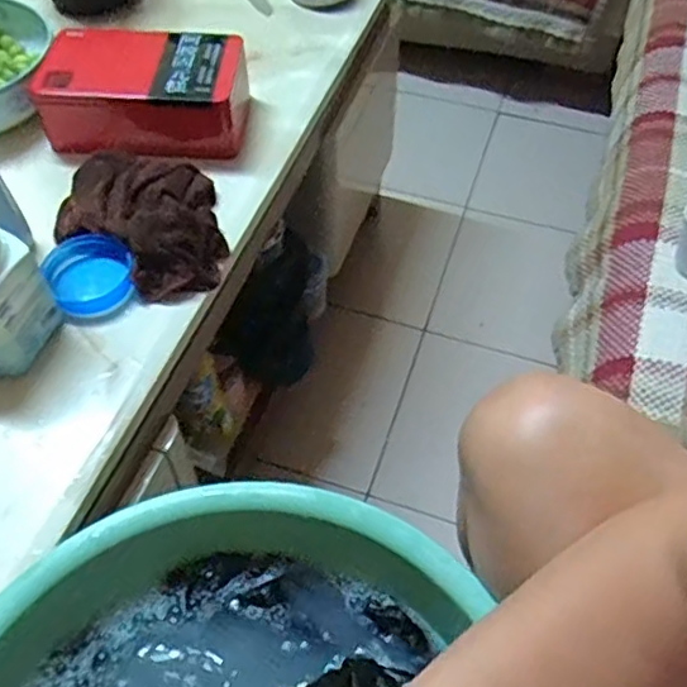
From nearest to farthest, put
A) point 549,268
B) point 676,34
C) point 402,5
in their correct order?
point 676,34 < point 549,268 < point 402,5

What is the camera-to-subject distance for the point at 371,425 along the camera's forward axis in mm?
1065

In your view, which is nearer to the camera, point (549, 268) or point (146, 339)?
point (146, 339)

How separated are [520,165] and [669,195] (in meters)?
0.691

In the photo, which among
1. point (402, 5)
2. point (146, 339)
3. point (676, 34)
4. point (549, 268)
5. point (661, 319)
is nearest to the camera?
point (146, 339)

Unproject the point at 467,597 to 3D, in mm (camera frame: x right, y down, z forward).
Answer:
(83, 169, 480)

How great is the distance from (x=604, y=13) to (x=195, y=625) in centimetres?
128.9

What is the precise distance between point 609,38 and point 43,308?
1.224 metres

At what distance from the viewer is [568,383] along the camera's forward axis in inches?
18.07

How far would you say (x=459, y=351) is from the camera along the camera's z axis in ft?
3.882

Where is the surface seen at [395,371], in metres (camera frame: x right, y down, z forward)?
(0.082, 0.044, 1.138)

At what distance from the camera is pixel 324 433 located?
41.56 inches

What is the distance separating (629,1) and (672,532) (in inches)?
49.46

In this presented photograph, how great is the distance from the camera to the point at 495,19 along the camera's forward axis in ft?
4.592

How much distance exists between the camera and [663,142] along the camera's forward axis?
887 millimetres

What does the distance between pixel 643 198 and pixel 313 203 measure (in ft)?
1.432

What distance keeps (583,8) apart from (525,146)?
10.95 inches

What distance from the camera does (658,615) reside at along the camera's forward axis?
340mm

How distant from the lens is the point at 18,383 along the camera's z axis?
596 mm

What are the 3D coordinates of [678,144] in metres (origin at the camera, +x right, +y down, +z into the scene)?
(0.406, -0.241, 0.868)

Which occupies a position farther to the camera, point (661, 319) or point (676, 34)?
point (676, 34)

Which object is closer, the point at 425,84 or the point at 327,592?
the point at 327,592

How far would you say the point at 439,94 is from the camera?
4.994ft
